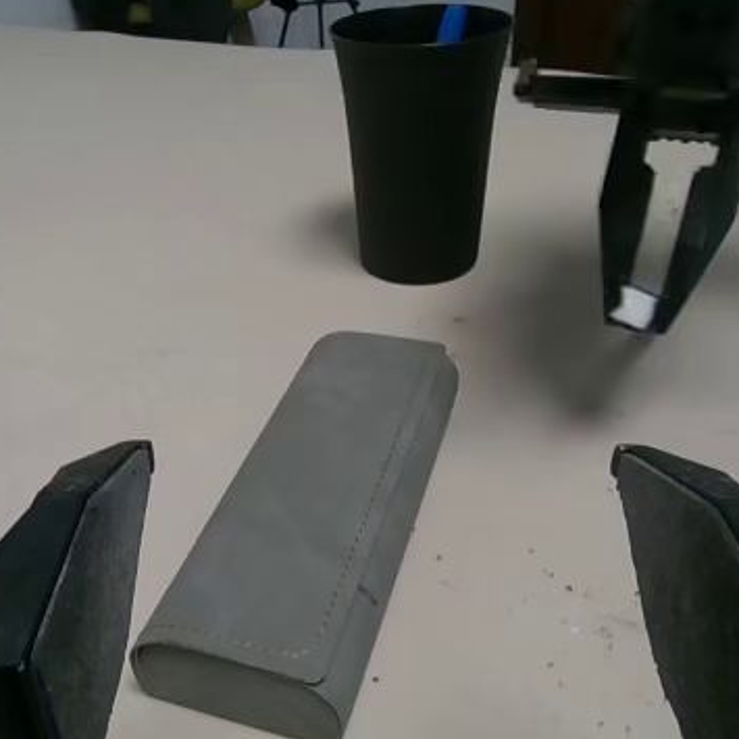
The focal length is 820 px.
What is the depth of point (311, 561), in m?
0.22
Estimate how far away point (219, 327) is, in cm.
37.6
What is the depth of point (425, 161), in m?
0.35
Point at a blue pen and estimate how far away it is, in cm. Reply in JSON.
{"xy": [454, 19], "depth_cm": 37.6}
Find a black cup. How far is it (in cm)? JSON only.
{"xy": [421, 98], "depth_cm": 33.6}
